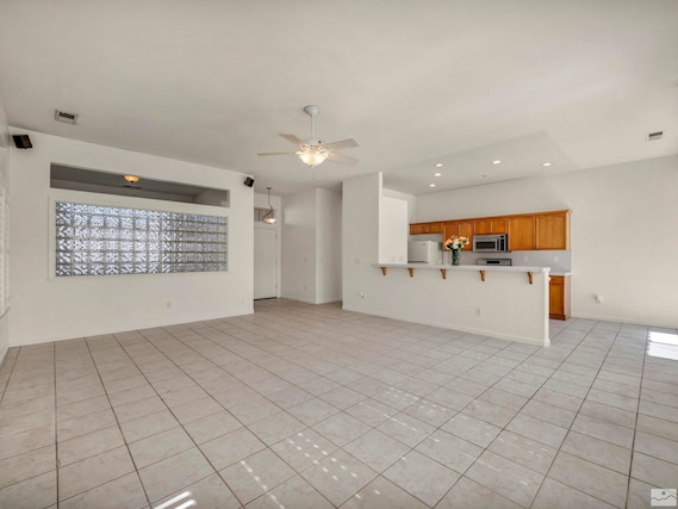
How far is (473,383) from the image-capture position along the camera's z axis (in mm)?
2930

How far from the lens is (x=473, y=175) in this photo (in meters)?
6.45

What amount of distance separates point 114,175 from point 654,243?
30.1ft

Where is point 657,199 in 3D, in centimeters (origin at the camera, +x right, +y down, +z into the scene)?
(539, -93, 521)

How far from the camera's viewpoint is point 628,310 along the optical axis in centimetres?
549

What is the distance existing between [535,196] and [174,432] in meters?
7.27

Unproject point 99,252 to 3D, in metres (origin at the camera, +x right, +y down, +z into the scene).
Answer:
(-3.66, -0.04, 4.78)

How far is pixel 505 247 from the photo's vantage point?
6.67 metres

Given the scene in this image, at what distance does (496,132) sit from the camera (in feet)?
13.6

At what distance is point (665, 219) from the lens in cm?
515

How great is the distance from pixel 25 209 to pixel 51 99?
5.68ft

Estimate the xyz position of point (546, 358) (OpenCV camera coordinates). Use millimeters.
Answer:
(2452, 1224, 3649)

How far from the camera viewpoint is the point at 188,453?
1.90 meters

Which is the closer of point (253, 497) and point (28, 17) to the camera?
point (253, 497)

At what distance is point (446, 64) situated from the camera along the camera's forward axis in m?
2.72

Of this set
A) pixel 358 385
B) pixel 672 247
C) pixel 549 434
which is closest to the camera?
pixel 549 434

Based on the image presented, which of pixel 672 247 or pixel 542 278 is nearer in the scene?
pixel 542 278

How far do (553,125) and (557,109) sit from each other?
0.52m

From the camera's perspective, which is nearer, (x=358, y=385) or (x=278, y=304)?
(x=358, y=385)

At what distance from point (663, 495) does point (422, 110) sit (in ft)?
11.7

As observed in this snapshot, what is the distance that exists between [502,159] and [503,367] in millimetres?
3609

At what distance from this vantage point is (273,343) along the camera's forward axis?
166 inches

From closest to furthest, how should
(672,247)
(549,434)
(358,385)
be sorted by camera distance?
(549,434) < (358,385) < (672,247)
